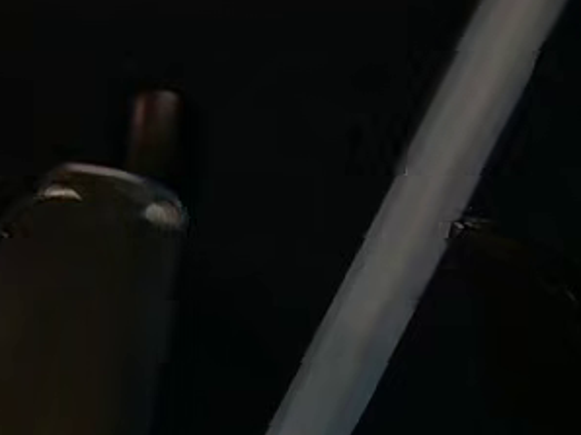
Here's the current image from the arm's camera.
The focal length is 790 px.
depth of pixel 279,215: 66.2 cm.
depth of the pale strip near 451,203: 67.6 cm.
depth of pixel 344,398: 68.3 cm.
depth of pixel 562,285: 9.4 cm.
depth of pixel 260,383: 68.3 cm.
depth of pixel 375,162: 66.9 cm.
